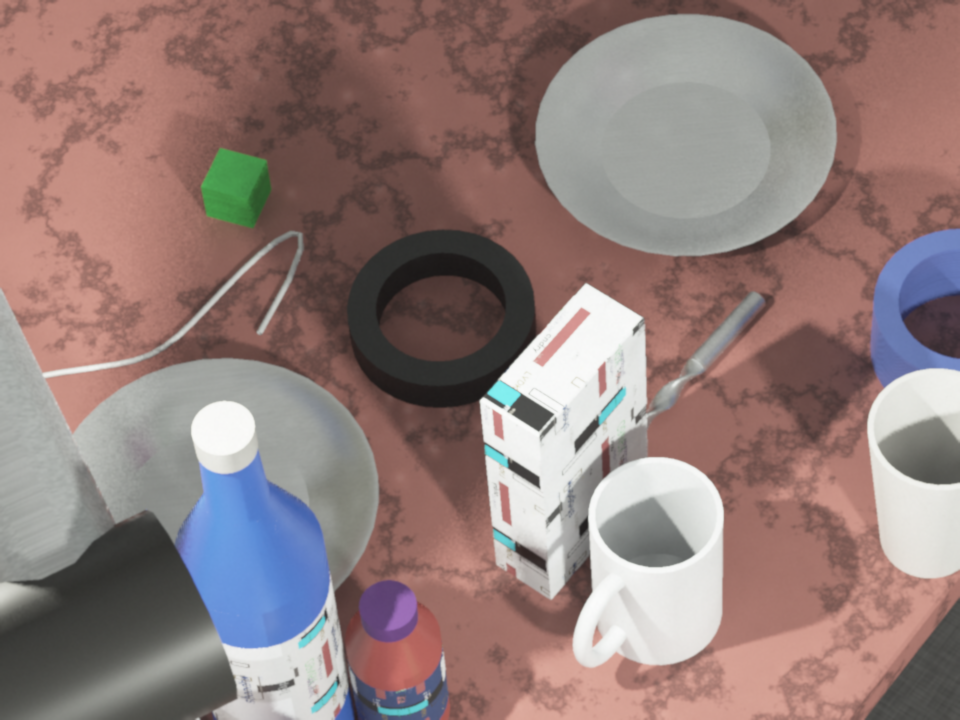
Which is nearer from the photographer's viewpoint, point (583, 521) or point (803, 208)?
point (583, 521)

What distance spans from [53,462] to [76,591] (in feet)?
0.176

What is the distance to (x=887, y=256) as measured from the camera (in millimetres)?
2083

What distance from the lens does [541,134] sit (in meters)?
2.119

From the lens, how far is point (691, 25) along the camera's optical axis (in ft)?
7.089

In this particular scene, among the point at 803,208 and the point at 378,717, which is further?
the point at 803,208

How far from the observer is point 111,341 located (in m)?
2.079

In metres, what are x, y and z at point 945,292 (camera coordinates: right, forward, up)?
(0.272, 2.062, 0.039)

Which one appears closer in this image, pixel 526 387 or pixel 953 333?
pixel 526 387

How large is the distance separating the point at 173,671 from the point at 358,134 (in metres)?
0.967

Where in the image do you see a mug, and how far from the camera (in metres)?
(653, 534), 1.959 metres

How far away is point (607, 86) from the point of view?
7.054ft

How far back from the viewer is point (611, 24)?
7.181 ft

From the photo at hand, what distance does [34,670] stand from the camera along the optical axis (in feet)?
3.952

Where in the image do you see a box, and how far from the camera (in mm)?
[563, 435], 1852 mm

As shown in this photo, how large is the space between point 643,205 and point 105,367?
0.334 m

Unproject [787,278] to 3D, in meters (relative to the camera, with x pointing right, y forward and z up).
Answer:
(0.181, 2.078, 0.048)

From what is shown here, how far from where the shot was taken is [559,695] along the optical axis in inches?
76.21

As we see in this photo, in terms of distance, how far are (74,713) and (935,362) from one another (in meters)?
0.878
